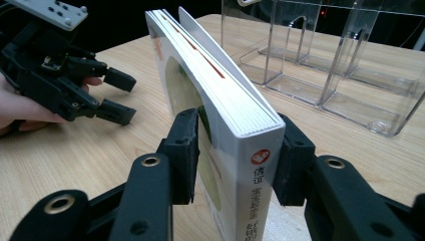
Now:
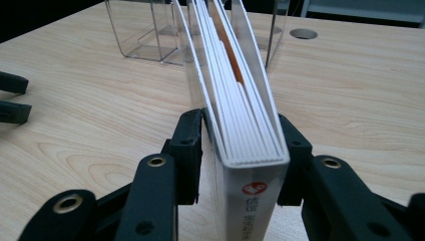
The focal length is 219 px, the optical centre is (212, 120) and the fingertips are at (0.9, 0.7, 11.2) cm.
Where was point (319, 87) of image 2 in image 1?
out of view
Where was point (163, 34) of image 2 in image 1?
[266, 55]
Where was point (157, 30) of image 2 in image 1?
[259, 50]
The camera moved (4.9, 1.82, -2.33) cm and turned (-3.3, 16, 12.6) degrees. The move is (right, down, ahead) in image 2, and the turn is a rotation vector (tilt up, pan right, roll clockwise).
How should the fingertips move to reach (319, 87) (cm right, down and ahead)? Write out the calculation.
Same point in image 1: out of view, so can't triangulate
Estimated depth ≈ 28.2 cm
Right of the camera = (x − centre x) × depth ÷ focal length = (319 − 212) × 28.2 ÷ 219 = 13.8 cm
Down from the camera = (y − centre y) × depth ÷ focal length = (87 − 120) × 28.2 ÷ 219 = -4.2 cm
From the fingertips = (right, down, depth) − fingertips = (13.8, -4.2, 28.2) − (0.9, 0.7, 11.2) = (12.9, -4.9, 17.0) cm
Would the fingertips close on that exact spot? no
